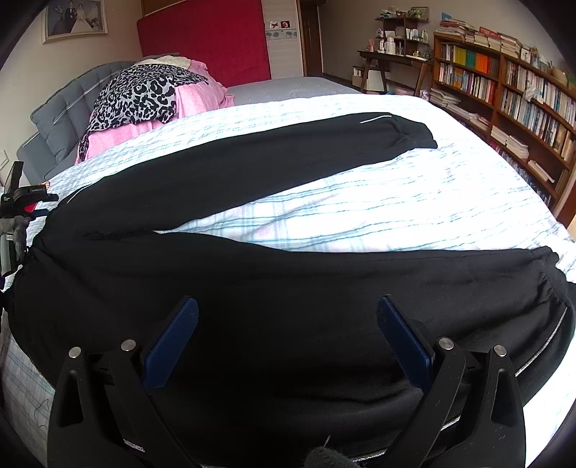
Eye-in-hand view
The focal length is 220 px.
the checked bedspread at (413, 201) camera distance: 22.4 cm
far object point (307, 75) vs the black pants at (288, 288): Point (307, 75)
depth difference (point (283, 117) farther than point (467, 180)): 17.7 cm
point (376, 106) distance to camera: 43.1 cm
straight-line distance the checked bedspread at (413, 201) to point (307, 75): 398.4 cm
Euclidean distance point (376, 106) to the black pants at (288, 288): 48.9 cm
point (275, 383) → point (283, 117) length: 45.5 cm
